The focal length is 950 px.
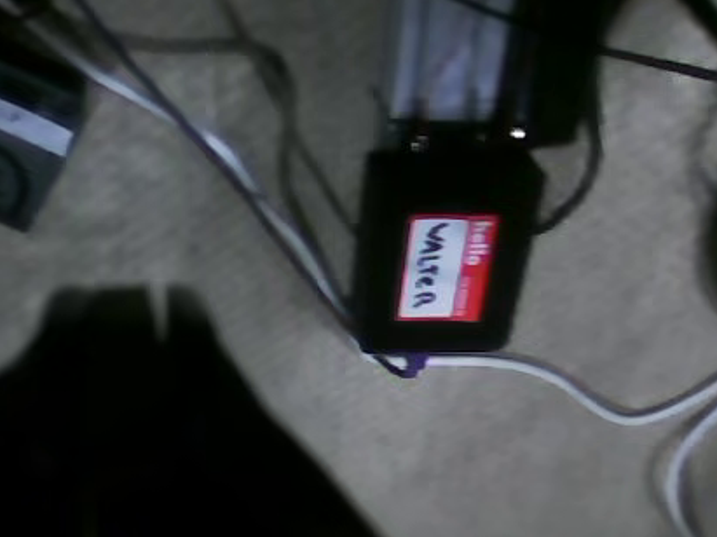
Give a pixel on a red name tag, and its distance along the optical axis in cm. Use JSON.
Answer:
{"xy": [445, 260], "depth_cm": 60.9}

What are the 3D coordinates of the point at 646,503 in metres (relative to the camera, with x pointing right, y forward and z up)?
(0.233, 0.867, -0.200)

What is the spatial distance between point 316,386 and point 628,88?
290 mm

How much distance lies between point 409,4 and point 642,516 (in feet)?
1.710

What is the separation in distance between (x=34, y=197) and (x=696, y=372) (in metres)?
0.516

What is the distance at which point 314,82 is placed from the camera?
61.5 centimetres

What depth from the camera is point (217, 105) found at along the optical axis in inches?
24.10

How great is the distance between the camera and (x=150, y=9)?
57.4 centimetres

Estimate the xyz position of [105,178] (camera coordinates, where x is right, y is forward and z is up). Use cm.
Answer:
(-16.8, 62.3, 6.1)

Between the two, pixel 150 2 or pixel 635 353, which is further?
pixel 635 353

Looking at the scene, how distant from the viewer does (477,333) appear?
63.5 centimetres

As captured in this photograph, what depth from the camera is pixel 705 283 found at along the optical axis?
758mm

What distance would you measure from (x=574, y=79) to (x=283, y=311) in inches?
9.59

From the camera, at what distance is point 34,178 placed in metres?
0.579

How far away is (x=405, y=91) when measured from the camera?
585mm

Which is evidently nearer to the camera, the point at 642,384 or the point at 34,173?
the point at 34,173

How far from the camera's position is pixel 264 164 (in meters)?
0.637
